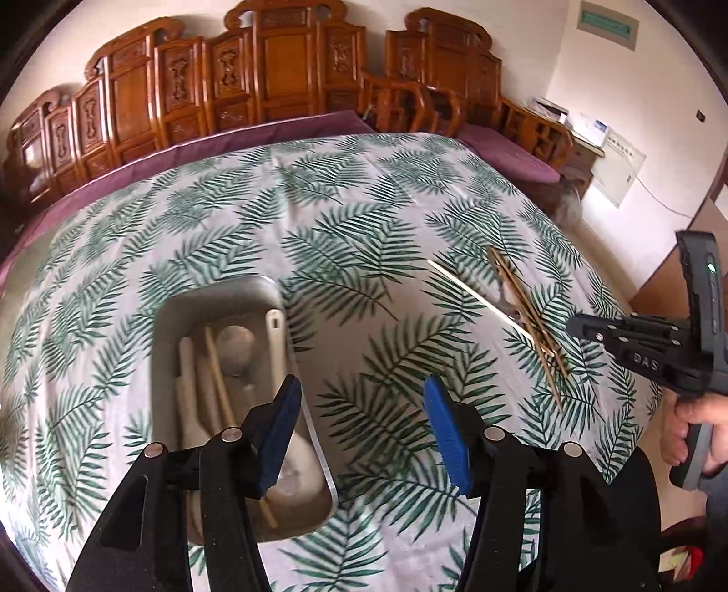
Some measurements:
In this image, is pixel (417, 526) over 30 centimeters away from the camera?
no
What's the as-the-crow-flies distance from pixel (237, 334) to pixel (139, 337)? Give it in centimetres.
The distance is about 13.3 centimeters.
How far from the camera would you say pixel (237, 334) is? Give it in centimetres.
Approximately 24.5 centimeters.
